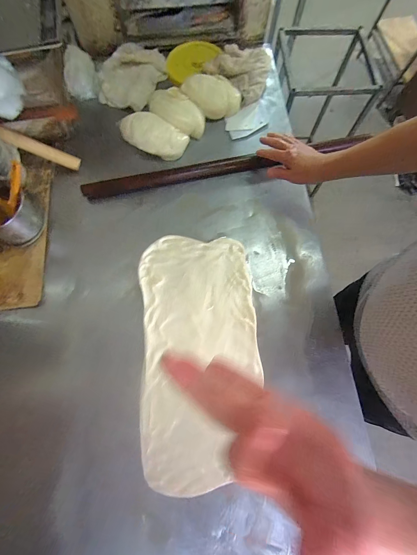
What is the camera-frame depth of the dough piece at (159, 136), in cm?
69.9
